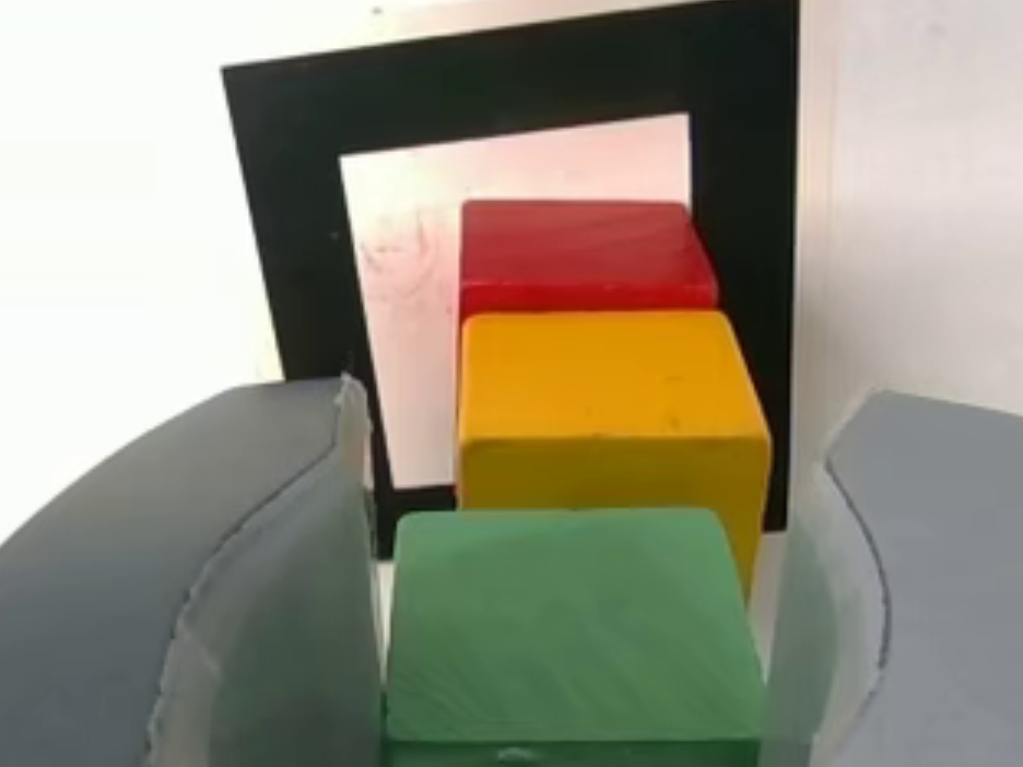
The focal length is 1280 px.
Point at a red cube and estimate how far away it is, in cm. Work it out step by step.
Pixel: (532, 254)
Edge pixels: (460, 260), (706, 260)
Span in the image = 706 - 460 = 246 px
Actual span: about 3.9 cm
Depth = focal length * actual span / span in the image = 1280 * 3.9 / 246 = 20.3 cm
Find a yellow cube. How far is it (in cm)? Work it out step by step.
Pixel: (588, 408)
Edge pixels: (457, 431), (768, 451)
Span in the image = sqrt((768 - 457)^2 + (451 - 431)^2) = 312 px
Actual span: about 4.1 cm
Depth = focal length * actual span / span in the image = 1280 * 4.1 / 312 = 16.8 cm
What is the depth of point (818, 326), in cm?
23.7
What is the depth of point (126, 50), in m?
0.222
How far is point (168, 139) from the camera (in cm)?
22.9
